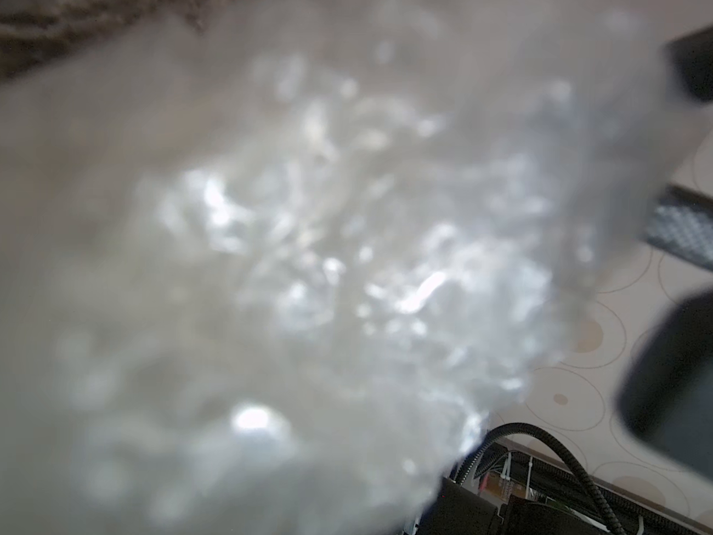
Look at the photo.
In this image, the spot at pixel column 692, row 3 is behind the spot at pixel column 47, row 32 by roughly 12.1 inches.
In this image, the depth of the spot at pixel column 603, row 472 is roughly 23.9 inches.
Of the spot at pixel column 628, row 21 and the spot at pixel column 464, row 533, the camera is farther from the spot at pixel column 628, row 21.
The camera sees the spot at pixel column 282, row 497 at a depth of 2.2 inches.
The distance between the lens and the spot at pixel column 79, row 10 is 2.7 inches.
